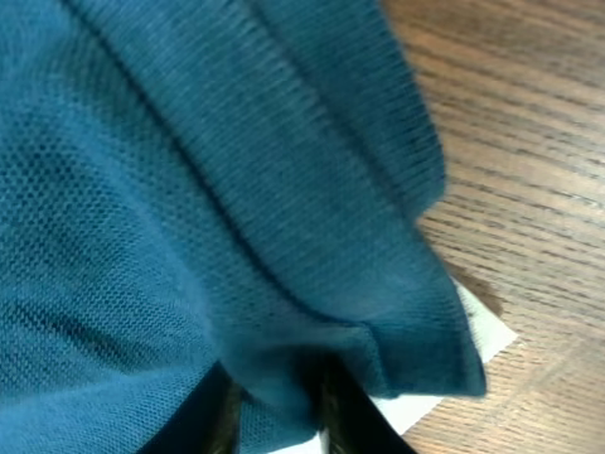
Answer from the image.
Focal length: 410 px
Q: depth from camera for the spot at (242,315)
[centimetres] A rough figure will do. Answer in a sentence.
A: From the viewpoint of this photo, the spot at (242,315) is 8 cm away.
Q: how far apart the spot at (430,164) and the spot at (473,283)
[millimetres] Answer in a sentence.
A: The spot at (430,164) and the spot at (473,283) are 31 mm apart.
